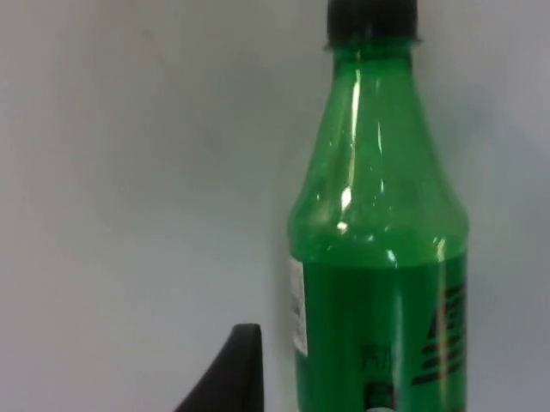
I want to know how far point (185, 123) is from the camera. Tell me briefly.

The distance between the lens and point (185, 123) is 7.7 inches.

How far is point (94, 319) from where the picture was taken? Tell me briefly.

Relative to the camera, point (94, 319) sits at a depth of 7.9 inches.

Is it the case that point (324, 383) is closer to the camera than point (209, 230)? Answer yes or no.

Yes

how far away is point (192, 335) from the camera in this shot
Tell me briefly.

In camera coordinates, point (192, 335) has a depth of 8.2 inches.

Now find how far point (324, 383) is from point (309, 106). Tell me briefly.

Point (309, 106) and point (324, 383) sit about 4.0 inches from each other.

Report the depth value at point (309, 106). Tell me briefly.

In camera coordinates, point (309, 106) has a depth of 8.0 inches.

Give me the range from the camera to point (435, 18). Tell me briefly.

Point (435, 18) lies at roughly 8.2 inches from the camera.

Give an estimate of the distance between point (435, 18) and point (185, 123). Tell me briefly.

The vector from point (435, 18) to point (185, 123) has a length of 4.2 inches.

